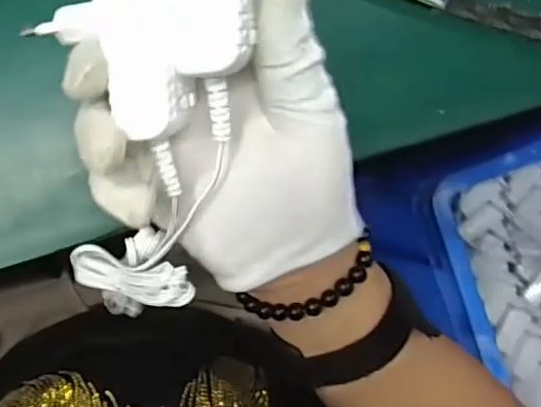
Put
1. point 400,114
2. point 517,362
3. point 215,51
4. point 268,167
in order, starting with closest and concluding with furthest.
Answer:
1. point 215,51
2. point 268,167
3. point 400,114
4. point 517,362

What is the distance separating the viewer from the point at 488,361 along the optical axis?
1.840 ft

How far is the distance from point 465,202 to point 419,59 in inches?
20.33

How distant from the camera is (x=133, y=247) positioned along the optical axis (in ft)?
0.882

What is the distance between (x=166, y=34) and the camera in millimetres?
196

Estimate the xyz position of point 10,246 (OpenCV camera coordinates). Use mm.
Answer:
(-136, 23, 283)

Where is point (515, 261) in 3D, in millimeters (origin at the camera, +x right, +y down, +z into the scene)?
(308, 74, 841)

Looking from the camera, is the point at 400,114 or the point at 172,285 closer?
the point at 172,285

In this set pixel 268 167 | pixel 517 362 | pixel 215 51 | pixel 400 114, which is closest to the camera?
pixel 215 51

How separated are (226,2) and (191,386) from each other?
0.218 m

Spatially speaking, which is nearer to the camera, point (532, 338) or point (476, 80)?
point (476, 80)

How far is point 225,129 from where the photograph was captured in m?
0.222

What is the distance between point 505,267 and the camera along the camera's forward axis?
840mm

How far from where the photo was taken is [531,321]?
0.825m

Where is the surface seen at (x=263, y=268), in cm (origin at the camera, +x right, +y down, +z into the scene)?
(-0.5, 2.7, 24.7)

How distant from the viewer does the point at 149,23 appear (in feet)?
0.639

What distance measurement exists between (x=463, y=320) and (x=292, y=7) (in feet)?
1.414

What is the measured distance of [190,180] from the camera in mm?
247

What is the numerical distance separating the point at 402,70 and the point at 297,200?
0.134 meters

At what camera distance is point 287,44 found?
0.691 feet

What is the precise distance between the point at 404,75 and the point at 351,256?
115 millimetres

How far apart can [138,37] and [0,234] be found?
148 millimetres
